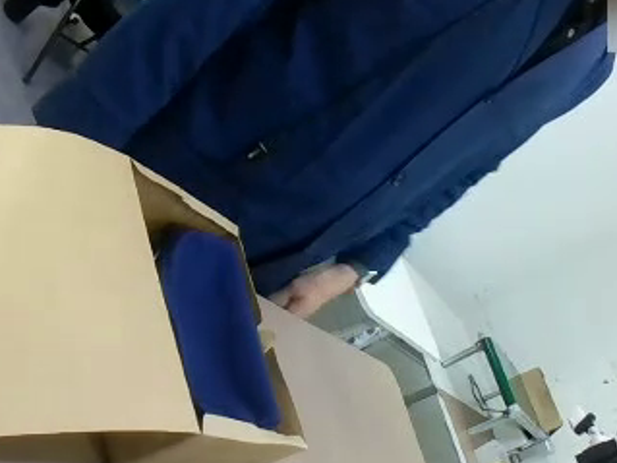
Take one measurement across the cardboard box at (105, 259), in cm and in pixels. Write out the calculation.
Real span ≈ 23.7 cm
Edge pixels: (105, 148), (105, 454)
Span in the image = 454 - 148 = 306 px
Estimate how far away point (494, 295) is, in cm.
381.0
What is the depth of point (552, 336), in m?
3.579
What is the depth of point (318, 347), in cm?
101.2
